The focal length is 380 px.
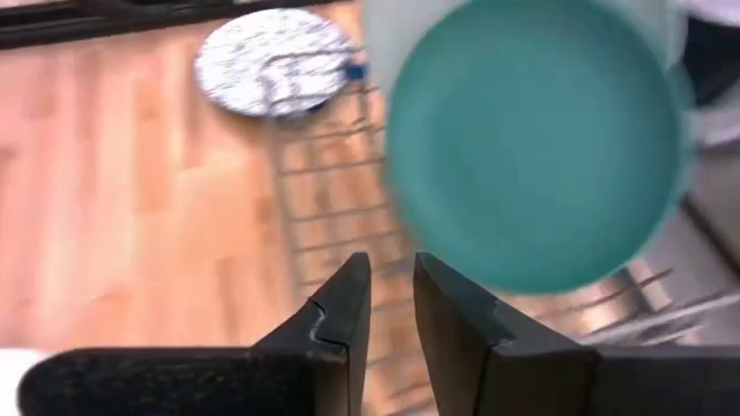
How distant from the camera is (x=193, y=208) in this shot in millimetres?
428

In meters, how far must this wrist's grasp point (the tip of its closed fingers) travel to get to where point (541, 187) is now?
0.251

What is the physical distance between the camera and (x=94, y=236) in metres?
0.408

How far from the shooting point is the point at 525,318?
6.8cm

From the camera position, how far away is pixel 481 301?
0.242 ft

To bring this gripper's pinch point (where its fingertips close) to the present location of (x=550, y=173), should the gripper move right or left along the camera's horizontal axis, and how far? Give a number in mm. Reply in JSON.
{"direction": "right", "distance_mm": 142}

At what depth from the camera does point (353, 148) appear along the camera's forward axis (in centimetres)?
47.1

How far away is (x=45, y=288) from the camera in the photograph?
378 mm

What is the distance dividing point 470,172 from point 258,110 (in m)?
0.282

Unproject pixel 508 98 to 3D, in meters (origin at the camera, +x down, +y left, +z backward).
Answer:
(-0.091, -0.120, -0.319)

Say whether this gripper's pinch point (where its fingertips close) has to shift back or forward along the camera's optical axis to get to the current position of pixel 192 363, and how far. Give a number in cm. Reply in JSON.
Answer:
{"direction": "back", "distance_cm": 7.5}

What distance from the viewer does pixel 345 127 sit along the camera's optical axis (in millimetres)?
481

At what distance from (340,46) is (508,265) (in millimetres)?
378

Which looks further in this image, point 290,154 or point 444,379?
point 290,154

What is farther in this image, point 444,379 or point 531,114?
point 531,114

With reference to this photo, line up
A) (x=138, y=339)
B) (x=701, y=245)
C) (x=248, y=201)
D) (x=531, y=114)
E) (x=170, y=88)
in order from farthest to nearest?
(x=701, y=245)
(x=170, y=88)
(x=248, y=201)
(x=138, y=339)
(x=531, y=114)

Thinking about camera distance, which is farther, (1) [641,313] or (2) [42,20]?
(2) [42,20]

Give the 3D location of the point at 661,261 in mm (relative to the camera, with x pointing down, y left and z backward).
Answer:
(206, -1065, -1342)

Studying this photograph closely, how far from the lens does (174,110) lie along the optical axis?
498mm

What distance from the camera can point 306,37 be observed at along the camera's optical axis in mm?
549

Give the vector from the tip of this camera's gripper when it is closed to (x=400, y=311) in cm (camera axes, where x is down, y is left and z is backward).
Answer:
(8.8, -2.2, -26.5)

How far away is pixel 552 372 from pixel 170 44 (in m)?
0.665

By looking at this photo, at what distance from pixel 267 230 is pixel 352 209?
97 millimetres

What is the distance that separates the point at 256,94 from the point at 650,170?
1.428 feet

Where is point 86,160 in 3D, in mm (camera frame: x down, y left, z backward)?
(-55, 346, -456)

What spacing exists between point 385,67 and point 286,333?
0.348 metres

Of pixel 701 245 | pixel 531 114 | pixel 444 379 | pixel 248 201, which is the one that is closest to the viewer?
pixel 444 379
